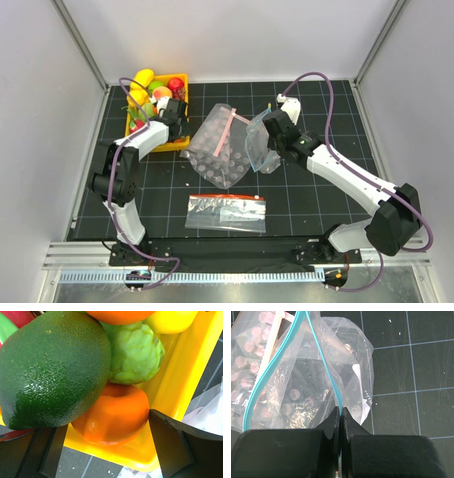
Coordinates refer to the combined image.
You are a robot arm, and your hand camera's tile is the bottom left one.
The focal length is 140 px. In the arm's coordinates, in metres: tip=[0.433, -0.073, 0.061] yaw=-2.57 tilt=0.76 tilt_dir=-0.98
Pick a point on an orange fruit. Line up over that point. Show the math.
Orange fruit: pixel (111, 415)
Going straight down, the gripper lands at: (108, 412)
Gap right in the picture ≈ 0.003 m
Gap up in the picture ≈ 0.007 m (as if seen from straight overhead; perspective puts the point's pixel below the landing spot)
Picture right, in the arm's axes = (cos(yaw), sin(yaw)) = (cos(-2.57), sin(-2.57)) = (-0.841, -0.541)
Picture up, in the arm's axes = (-sin(yaw), cos(yaw)) = (0.541, -0.841)
Move = gap right × picture right + gap up × picture up = 0.003 × (-0.841, -0.541) + 0.007 × (0.541, -0.841) = (0.001, -0.008) m
New position = tip + move = (0.433, -0.073) + (0.001, -0.008) = (0.434, -0.081) m
Distance to move = √(0.001² + (-0.008)²) = 0.008 m
Lined up already (within 0.02 m)? 0.008 < 0.02, so yes
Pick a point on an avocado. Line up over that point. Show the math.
Avocado: pixel (52, 370)
Going straight down, the gripper lands at: (108, 412)
Gap right in the picture ≈ -0.028 m
Gap up in the picture ≈ 0.040 m
Picture right, in the arm's axes = (cos(yaw), sin(yaw)) = (cos(-2.57), sin(-2.57)) = (-0.841, -0.541)
Picture up, in the arm's axes = (-sin(yaw), cos(yaw)) = (0.541, -0.841)
Move = gap right × picture right + gap up × picture up = -0.028 × (-0.841, -0.541) + 0.040 × (0.541, -0.841) = (0.045, -0.018) m
New position = tip + move = (0.433, -0.073) + (0.045, -0.018) = (0.478, -0.091) m
Distance to move = √(0.045² + (-0.018)²) = 0.048 m
Lined up already (within 0.02 m)? 0.048 ≥ 0.02, so no
